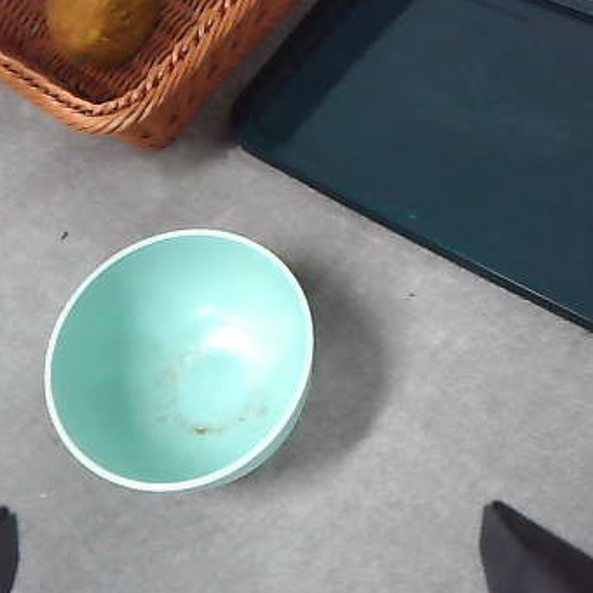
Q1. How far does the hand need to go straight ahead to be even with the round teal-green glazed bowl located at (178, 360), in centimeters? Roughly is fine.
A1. 26

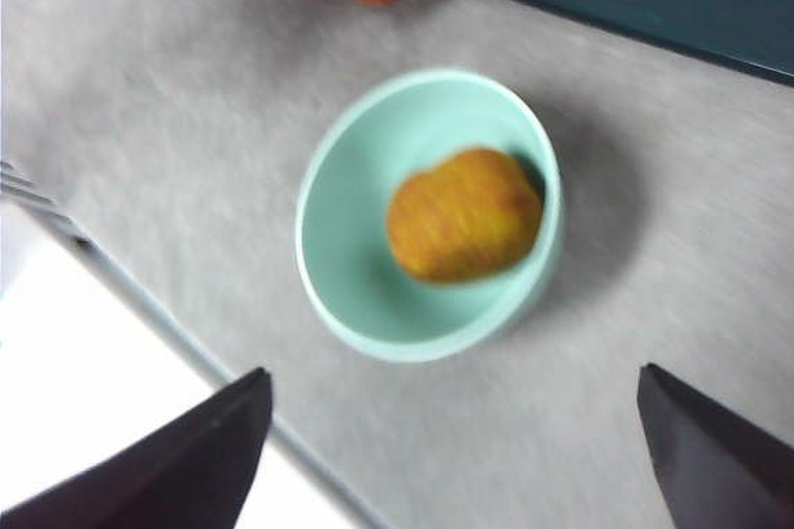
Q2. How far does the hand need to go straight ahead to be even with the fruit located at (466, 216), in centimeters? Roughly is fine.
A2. 14

